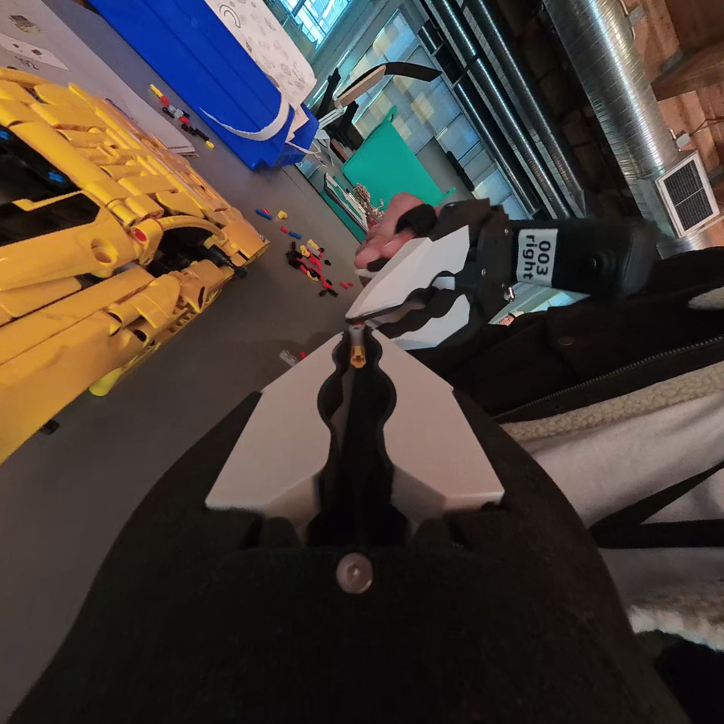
- Relative to the camera, is the spot at pixel (605,119) nearer than the spot at pixel (440,16)?
= yes
- Distance of the spot at pixel (175,143) from the lens? Report lengths in metres.
= 0.315
- Depth to the spot at pixel (559,170), please. Report lengths in metres.
= 4.723
